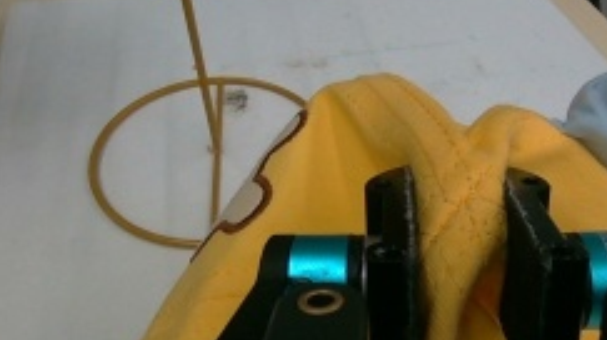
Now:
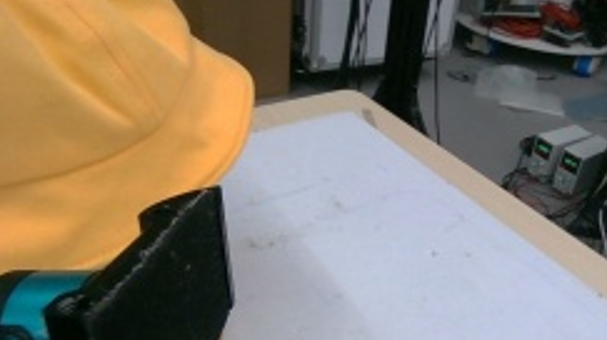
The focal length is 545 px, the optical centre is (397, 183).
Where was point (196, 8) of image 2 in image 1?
out of view
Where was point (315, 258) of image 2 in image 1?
hidden
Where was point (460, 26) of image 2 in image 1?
out of view
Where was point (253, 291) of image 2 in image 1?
hidden
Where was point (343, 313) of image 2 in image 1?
hidden
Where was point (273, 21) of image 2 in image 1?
out of view
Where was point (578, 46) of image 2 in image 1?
out of view
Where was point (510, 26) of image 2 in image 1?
out of view
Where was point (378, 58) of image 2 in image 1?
out of view
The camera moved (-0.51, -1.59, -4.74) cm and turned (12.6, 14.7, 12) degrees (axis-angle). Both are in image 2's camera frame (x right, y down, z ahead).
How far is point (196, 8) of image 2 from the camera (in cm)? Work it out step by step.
Same point in image 1: out of view, so can't triangulate
Estimated depth: about 187.0 cm
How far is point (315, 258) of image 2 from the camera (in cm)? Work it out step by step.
Same point in image 1: hidden, so can't triangulate
Estimated depth: about 47.0 cm
